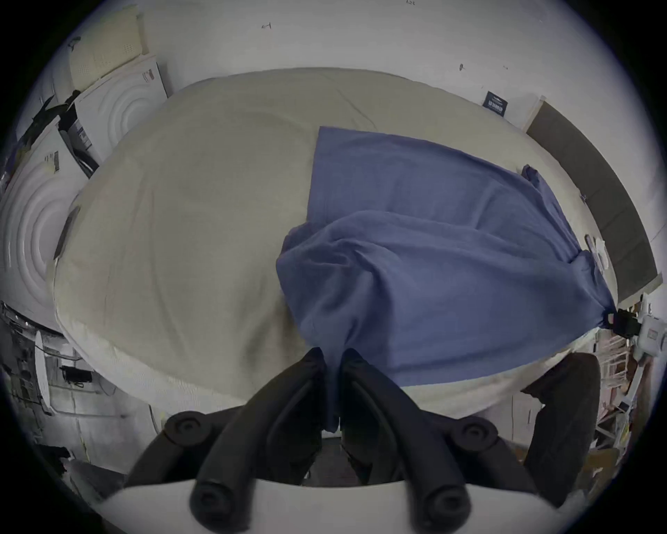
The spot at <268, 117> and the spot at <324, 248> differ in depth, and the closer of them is the spot at <324, 248>.
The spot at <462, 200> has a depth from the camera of 19.5 centimetres.
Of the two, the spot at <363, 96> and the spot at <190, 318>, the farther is the spot at <363, 96>.
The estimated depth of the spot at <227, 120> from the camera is 28.0 centimetres.
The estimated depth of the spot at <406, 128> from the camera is 29.0 centimetres.
